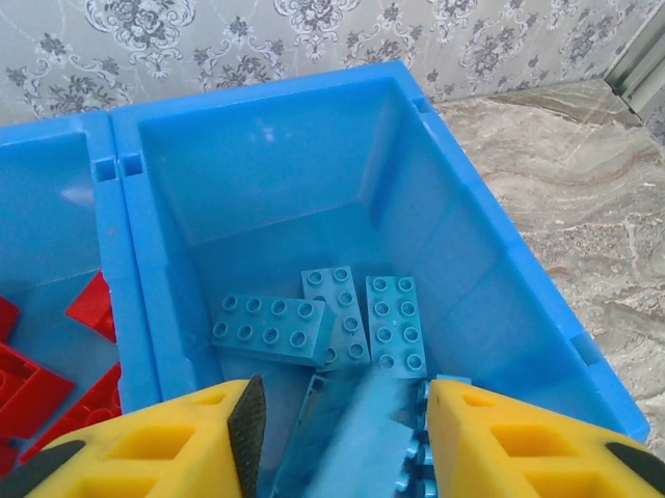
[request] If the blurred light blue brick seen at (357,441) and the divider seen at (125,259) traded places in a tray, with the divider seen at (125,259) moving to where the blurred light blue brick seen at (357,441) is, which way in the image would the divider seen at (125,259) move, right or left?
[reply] right
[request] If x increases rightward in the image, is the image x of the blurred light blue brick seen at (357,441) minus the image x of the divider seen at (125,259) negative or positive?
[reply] positive
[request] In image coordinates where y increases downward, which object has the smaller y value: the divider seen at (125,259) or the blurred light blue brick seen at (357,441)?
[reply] the divider
